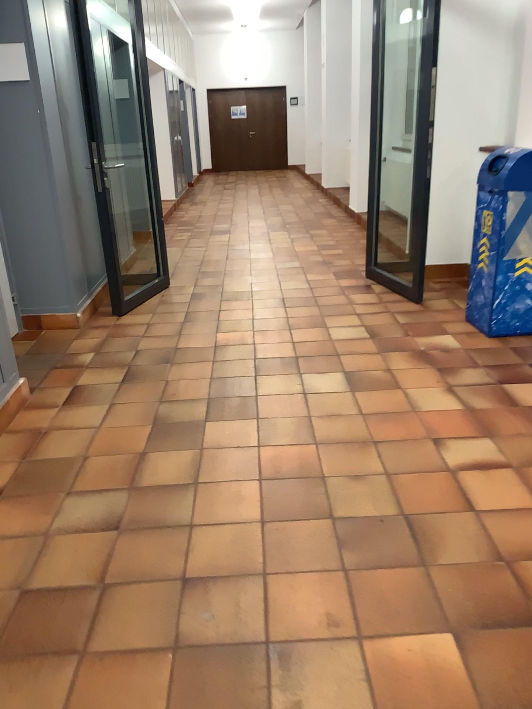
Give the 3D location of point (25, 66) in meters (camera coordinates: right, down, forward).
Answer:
(-1.48, -1.73, 3.62)

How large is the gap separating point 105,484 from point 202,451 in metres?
0.42

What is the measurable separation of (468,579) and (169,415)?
154cm

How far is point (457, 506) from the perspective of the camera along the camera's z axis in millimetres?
2080

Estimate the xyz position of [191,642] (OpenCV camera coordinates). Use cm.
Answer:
(-20, 80, 158)

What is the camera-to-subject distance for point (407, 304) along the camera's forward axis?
4.25m

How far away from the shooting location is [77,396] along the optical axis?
3072 mm

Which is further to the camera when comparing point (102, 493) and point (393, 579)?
point (102, 493)

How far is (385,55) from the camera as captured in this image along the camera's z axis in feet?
15.1

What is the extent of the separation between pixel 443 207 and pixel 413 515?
11.2 ft

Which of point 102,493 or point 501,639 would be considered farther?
point 102,493

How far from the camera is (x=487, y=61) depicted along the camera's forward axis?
4418 mm

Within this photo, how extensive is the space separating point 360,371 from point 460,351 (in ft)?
2.10

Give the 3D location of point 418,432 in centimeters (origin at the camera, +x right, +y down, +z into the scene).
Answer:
(67, 38, 259)

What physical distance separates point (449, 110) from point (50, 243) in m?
3.14

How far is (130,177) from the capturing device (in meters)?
4.50

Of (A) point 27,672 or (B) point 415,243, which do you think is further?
(B) point 415,243

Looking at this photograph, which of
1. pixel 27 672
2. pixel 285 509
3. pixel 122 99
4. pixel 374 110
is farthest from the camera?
pixel 374 110

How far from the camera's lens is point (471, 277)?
12.2 ft

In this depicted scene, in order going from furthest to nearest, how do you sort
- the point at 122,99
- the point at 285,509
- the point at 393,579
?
the point at 122,99
the point at 285,509
the point at 393,579

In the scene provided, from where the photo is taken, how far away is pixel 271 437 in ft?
8.48

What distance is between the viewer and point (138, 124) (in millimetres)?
4527

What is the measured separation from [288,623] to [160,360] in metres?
2.08
